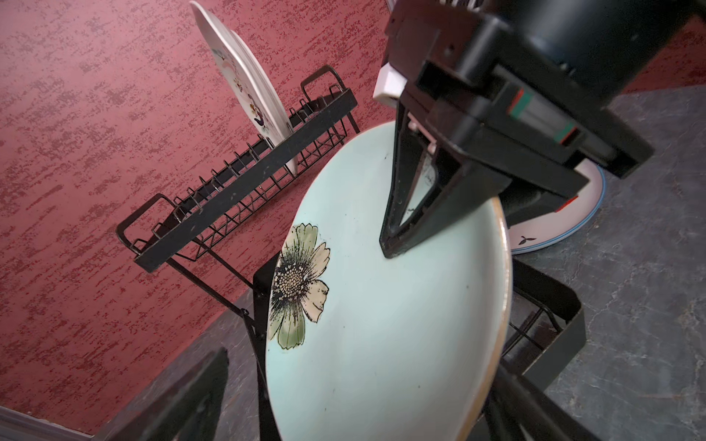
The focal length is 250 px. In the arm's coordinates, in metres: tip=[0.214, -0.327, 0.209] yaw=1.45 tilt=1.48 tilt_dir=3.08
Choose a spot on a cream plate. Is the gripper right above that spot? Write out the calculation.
Cream plate: at (386, 333)
Where the gripper would land: (391, 405)
Offset right in the image ≈ 0.005 m, after correcting for the viewing angle (in raw pixels, the point is left of the landing spot)
Offset up in the image ≈ 0.029 m
Image right, in the arm's axes = (cos(yaw), sin(yaw)) = (cos(1.45), sin(1.45)) = (0.121, 0.993)
Image up, in the arm's axes = (-sin(yaw), cos(yaw)) = (-0.993, 0.121)
Move = offset right × image right + offset up × image up = 0.005 × (0.121, 0.993) + 0.029 × (-0.993, 0.121) = (-0.028, 0.008) m
Goal = tip + move = (0.214, -0.327) + (-0.028, 0.008) = (0.186, -0.319) m
Distance to move = √((-0.028)² + 0.008²) = 0.029 m
Lined up (within 0.02 m)? 0.029 ≥ 0.02, so no
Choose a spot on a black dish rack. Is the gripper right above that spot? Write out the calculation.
Black dish rack: at (320, 131)
Where the gripper would land: (391, 405)
Offset right in the image ≈ -0.010 m
Offset up in the image ≈ 0.208 m
Image right, in the arm's axes = (cos(yaw), sin(yaw)) = (cos(1.45), sin(1.45)) = (0.121, 0.993)
Image up, in the arm's axes = (-sin(yaw), cos(yaw)) = (-0.993, 0.121)
Move = offset right × image right + offset up × image up = -0.010 × (0.121, 0.993) + 0.208 × (-0.993, 0.121) = (-0.208, 0.015) m
Goal = tip + move = (0.214, -0.327) + (-0.208, 0.015) = (0.006, -0.312) m
Distance to move = √((-0.208)² + 0.015²) = 0.209 m
Lined up (within 0.02 m)? 0.209 ≥ 0.02, so no
